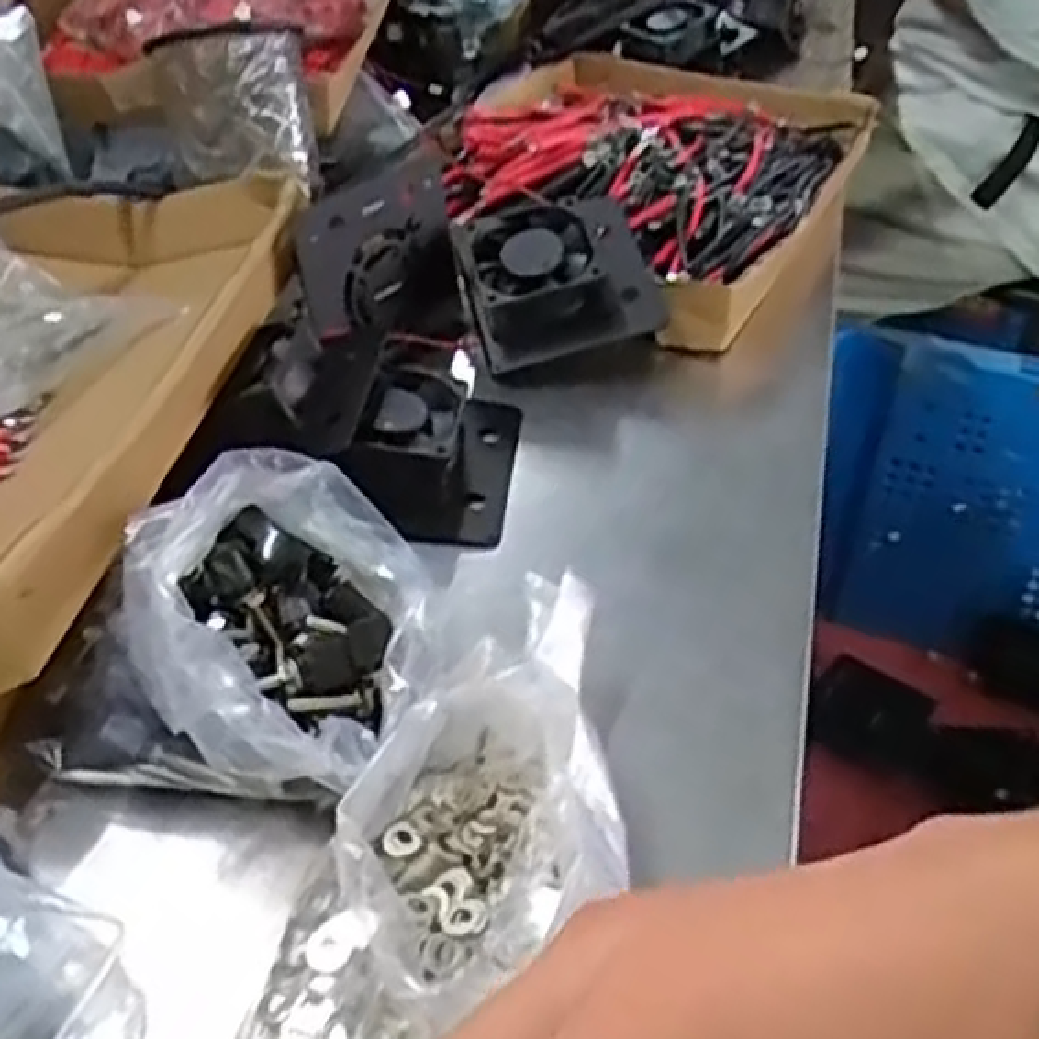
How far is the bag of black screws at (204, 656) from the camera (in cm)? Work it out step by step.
Endpoints: (270, 449), (270, 796)
True size ≈ 11.1 cm
Size in pixels = 796 − 449 = 347 px
Focal length ≈ 1200 px
Depth = focal length × true size / size in pixels = 1200 × 11.1 / 347 = 38.4 cm
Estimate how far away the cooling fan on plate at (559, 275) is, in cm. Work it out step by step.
Endpoints: (464, 300), (640, 251)
True size ≈ 9.0 cm
Size in pixels = √((640 − 464)² + (300 − 251)²) = 183 px
Depth = focal length × true size / size in pixels = 1200 × 9.0 / 183 = 59.0 cm
